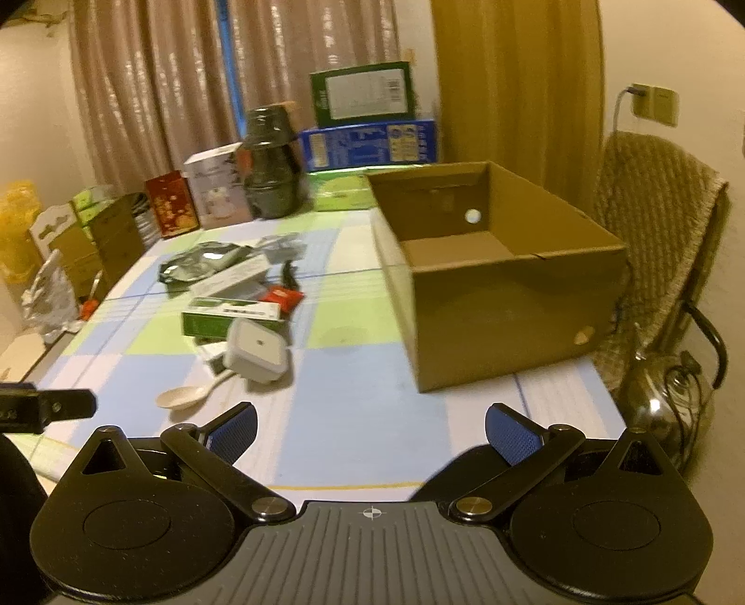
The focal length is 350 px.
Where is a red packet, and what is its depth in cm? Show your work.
Pixel: (288, 299)
Opposite edges: (268, 290), (296, 305)
Span in pixels = √((296 - 268)² + (305 - 290)²) = 32 px
Real span ≈ 4.3 cm
Distance from the camera = focal length × real span / span in pixels = 350 × 4.3 / 32 = 47.0 cm
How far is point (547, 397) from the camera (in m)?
0.294
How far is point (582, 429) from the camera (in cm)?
25.8
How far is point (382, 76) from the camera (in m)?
0.546
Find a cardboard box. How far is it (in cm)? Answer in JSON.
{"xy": [381, 144], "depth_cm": 63.1}
